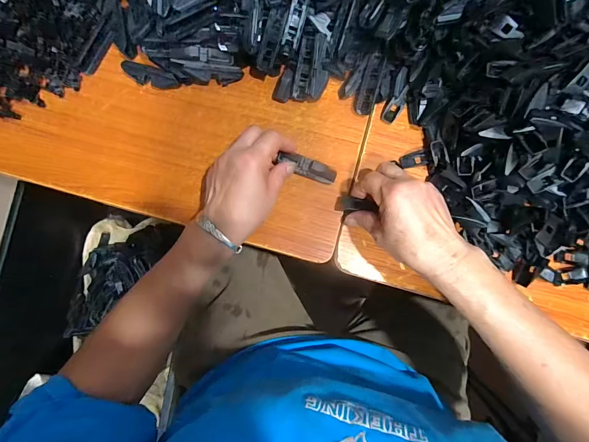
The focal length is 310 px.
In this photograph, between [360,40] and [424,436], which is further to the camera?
[360,40]

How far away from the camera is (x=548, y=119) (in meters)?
0.313

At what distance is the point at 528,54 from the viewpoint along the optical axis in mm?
315

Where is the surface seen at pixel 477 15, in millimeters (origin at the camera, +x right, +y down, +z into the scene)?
(191, -215, 320)

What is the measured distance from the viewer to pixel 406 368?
0.390m

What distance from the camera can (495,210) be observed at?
0.361 m

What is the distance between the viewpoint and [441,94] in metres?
0.365

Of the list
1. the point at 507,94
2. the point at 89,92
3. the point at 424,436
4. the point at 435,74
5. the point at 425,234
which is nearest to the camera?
the point at 424,436

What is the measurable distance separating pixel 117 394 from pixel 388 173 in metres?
0.332

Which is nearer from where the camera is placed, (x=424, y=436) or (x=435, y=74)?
(x=424, y=436)

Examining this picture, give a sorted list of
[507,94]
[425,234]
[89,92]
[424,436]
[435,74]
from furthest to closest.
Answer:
[89,92], [435,74], [507,94], [425,234], [424,436]

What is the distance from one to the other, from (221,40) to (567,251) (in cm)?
49.2

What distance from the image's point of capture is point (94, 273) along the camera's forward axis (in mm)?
844

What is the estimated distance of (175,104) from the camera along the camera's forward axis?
392 millimetres

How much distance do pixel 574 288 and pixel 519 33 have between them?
11.76 inches

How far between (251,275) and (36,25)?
41.9cm

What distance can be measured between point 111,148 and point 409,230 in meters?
0.368

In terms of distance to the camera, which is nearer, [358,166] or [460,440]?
[460,440]

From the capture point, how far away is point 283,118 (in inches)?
15.48

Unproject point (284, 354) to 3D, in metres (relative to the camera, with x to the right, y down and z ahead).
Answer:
(-0.012, 0.160, 0.367)

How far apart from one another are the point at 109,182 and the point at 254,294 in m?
0.246

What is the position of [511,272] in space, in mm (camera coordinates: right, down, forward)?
(263, 62, 371)

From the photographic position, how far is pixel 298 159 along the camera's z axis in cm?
36.1
